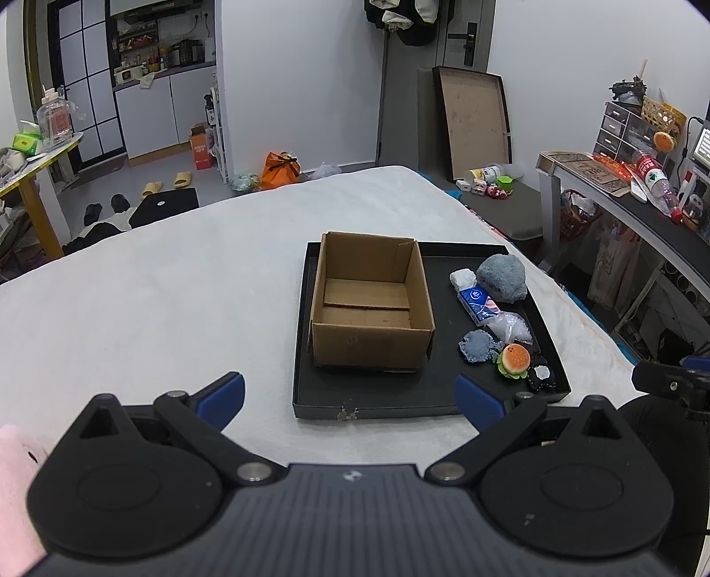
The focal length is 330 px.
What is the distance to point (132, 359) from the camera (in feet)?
1.415

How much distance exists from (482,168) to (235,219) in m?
0.773

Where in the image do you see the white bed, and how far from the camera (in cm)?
(155,302), 51.9 cm

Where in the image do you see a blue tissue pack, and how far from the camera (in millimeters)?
[477, 303], 510 millimeters

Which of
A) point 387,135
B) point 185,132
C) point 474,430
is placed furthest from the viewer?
point 185,132

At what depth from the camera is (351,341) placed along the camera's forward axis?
38.1 centimetres

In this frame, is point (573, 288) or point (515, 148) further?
point (515, 148)

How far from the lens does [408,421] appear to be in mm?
392

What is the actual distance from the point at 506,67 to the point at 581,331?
3.291ft

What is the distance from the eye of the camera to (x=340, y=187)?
32.92 inches

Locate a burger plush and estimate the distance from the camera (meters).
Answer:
(514, 360), 0.426 meters

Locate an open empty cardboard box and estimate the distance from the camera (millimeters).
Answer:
(371, 306), 507 millimeters

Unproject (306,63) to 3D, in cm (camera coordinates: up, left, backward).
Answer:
(115.6, 22.0, -134.0)

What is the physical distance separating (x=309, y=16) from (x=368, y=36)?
0.344 metres

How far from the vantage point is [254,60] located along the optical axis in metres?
1.222

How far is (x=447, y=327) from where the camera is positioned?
19.75 inches

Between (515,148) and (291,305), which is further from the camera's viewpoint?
(515,148)

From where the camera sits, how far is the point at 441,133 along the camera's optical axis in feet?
3.063

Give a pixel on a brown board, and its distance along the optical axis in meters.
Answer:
(473, 120), 0.966 meters

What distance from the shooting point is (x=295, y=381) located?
407 mm

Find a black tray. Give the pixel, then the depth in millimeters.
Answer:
[391,400], 407 millimeters

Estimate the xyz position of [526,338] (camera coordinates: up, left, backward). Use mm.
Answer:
(-67, -271, -455)

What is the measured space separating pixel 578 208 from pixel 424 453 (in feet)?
2.832
